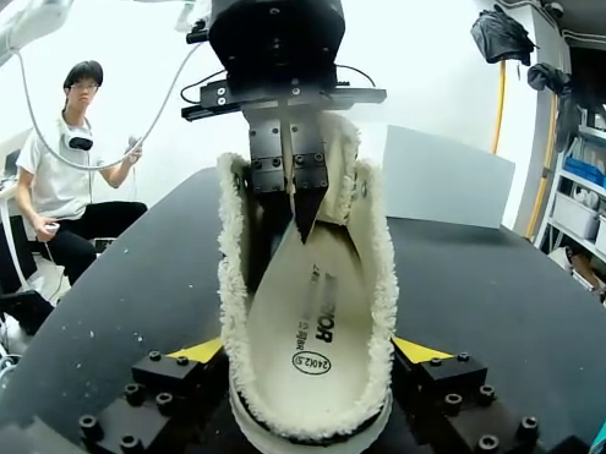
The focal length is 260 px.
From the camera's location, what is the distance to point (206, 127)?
133.4 cm

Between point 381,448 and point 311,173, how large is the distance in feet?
0.51

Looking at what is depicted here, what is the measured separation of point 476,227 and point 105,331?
1.757ft

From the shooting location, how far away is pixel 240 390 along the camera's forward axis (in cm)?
7.7

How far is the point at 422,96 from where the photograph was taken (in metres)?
1.34

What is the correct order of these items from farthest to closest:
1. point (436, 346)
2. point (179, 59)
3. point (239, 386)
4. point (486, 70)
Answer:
point (486, 70)
point (179, 59)
point (436, 346)
point (239, 386)

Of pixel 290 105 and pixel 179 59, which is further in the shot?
pixel 179 59

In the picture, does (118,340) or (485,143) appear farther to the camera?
(485,143)

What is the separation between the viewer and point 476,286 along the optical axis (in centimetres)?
21.4

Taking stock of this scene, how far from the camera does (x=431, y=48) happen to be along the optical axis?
121.6cm

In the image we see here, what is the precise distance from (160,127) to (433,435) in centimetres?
164.7

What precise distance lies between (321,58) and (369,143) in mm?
301

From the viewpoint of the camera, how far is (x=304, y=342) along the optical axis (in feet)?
0.35

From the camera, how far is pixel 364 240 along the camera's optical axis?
13.1cm

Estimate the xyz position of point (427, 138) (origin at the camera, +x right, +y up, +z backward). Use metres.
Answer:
(0.184, 0.135, -0.337)

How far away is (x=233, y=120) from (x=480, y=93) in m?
1.65

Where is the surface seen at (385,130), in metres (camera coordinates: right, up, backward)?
(0.117, 0.142, -0.342)

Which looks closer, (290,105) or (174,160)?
(290,105)

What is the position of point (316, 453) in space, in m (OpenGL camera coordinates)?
(0.004, -0.076, -0.062)

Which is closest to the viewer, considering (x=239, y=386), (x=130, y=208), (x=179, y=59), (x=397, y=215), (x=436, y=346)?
(x=239, y=386)

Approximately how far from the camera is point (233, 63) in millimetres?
127

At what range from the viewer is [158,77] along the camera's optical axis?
1.13 meters

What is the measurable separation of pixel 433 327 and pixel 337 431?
0.13 metres
